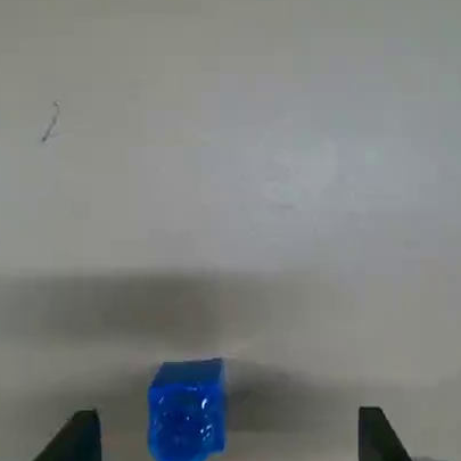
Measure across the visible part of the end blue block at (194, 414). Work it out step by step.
Actual span ≈ 2.9 cm
Edges: (149, 414), (224, 414)
Apparent span = 224 - 149 = 75 px
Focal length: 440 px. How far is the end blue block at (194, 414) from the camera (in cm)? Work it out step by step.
Distance = focal length * actual span / apparent span = 440 * 2.9 / 75 = 17.0 cm
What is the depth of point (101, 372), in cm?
21.2
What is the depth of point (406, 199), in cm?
21.6
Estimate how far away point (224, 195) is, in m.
0.21
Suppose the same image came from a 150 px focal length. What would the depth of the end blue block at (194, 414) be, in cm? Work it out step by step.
Distance = focal length * actual span / apparent span = 150 * 2.9 / 75 = 5.8 cm
